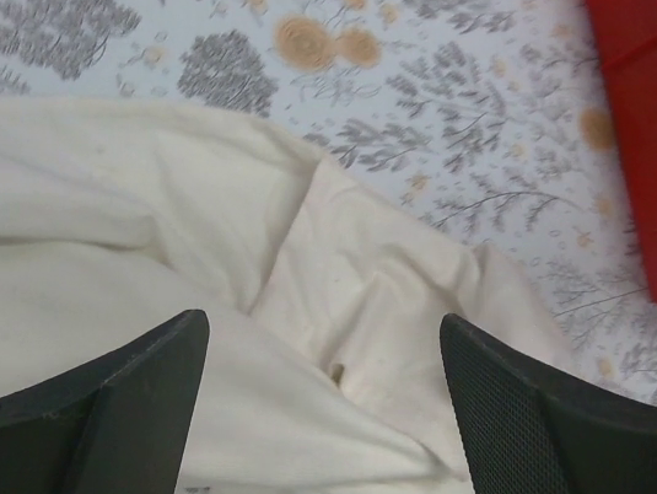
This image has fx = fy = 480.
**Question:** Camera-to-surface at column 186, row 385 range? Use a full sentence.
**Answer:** The surface at column 186, row 385 lies at roughly 5.0 inches from the camera.

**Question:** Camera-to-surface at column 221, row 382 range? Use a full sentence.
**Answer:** The surface at column 221, row 382 lies at roughly 8.8 inches from the camera.

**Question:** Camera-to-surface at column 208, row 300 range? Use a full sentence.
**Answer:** The surface at column 208, row 300 lies at roughly 9.4 inches from the camera.

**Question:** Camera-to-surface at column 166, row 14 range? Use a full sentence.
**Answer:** The surface at column 166, row 14 lies at roughly 11.3 inches from the camera.

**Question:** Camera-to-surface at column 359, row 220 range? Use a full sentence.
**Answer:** The surface at column 359, row 220 lies at roughly 11.0 inches from the camera.

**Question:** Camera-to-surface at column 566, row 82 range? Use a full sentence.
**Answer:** The surface at column 566, row 82 lies at roughly 16.1 inches from the camera.

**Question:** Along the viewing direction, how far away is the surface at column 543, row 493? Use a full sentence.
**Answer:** The surface at column 543, row 493 is at a depth of 3.0 inches.

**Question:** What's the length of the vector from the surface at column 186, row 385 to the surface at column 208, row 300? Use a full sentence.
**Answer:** The distance from the surface at column 186, row 385 to the surface at column 208, row 300 is 4.4 inches.

